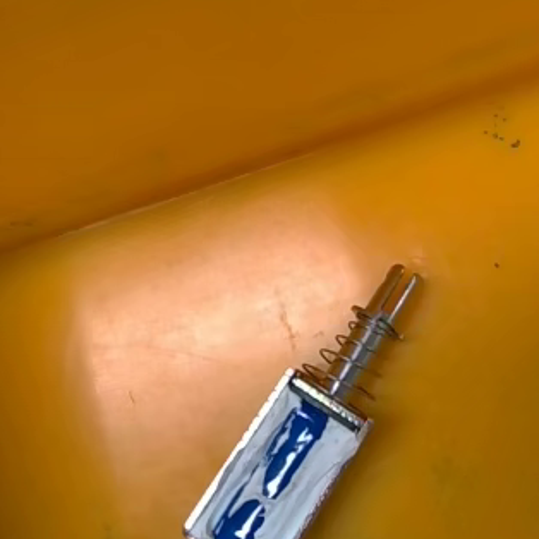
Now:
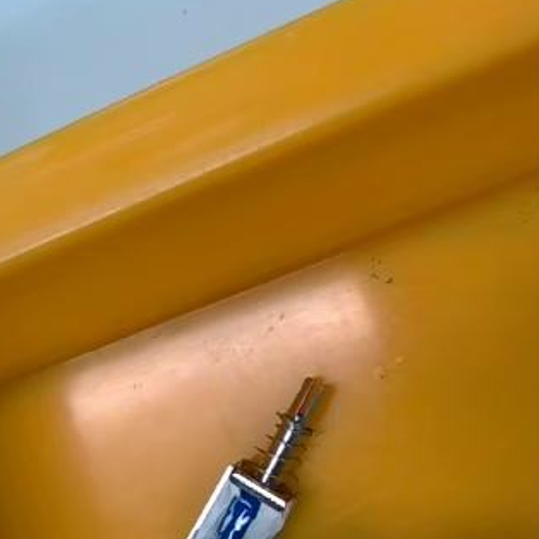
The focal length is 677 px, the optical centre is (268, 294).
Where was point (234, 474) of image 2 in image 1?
[294, 380]
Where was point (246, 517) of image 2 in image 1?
[307, 436]
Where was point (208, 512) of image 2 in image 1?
[257, 428]
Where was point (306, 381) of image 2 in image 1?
[394, 269]
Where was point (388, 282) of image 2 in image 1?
[515, 146]
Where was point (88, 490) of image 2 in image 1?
[101, 399]
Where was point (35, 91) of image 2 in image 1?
out of view
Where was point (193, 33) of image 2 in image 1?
out of view
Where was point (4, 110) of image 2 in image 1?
out of view
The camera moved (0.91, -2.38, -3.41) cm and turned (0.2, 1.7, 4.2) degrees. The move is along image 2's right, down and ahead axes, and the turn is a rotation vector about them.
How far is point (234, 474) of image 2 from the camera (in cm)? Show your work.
In image 1: (294, 380)
Lens distortion: small
Corrected for the turn = (294, 380) rotated by (-0.2, -1.7, -4.2) degrees = (280, 381)
Disparity in y = 381 - 474 = -93 px
Pixels from centre = 381 - 294 = 87 px
Depth = (focal length · move down - pixels from centre · move ahead) / disparity = (677 · (-2.38) - 87 · (-3.41)) / (-93) = (-1611.26 - (-296.67)) / (-93) = -1314.59 / (-93) = 14.1 cm
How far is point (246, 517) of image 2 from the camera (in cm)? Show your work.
In image 1: (307, 436)
Lens distortion: small
Corrected for the turn = (307, 436) rotated by (-0.2, -1.7, -4.2) degrees = (297, 436)
Disparity in y = 436 - 517 = -81 px
Pixels from centre = 436 - 294 = 142 px
Depth = (focal length · move down - pixels from centre · move ahead) / disparity = (677 · (-2.38) - 142 · (-3.41)) / (-81) = (-1611.26 - (-484.22)) / (-81) = -1127.04 / (-81) = 13.9 cm
